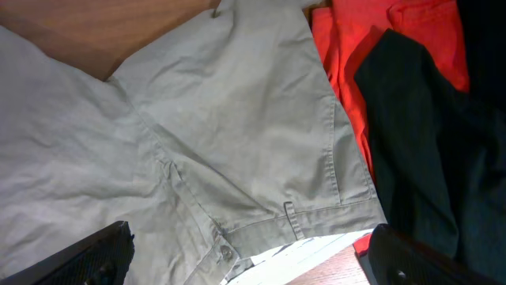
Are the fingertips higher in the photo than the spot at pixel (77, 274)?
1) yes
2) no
1
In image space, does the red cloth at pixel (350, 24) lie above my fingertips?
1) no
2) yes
2
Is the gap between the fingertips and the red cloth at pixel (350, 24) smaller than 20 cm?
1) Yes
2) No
2
